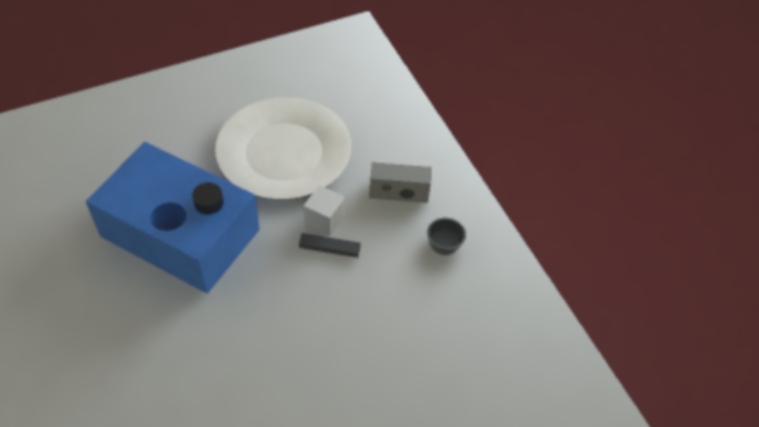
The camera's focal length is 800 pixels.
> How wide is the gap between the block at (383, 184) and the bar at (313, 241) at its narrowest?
around 8.3 cm
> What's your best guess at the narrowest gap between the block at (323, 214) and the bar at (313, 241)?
around 0.9 cm
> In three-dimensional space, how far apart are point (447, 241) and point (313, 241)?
around 17.7 cm
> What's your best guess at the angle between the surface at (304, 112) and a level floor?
around 16 degrees
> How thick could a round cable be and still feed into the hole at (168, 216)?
around 4.5 cm
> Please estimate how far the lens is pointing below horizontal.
around 52 degrees
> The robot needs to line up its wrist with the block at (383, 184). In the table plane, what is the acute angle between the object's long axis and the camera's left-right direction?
around 4 degrees
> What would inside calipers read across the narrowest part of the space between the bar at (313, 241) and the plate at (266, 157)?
around 5.6 cm
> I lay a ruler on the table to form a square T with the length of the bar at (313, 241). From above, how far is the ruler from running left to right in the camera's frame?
around 83 degrees
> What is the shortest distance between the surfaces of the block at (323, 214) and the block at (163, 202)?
around 6.0 cm
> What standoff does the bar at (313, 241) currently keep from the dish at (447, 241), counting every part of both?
around 8.6 cm
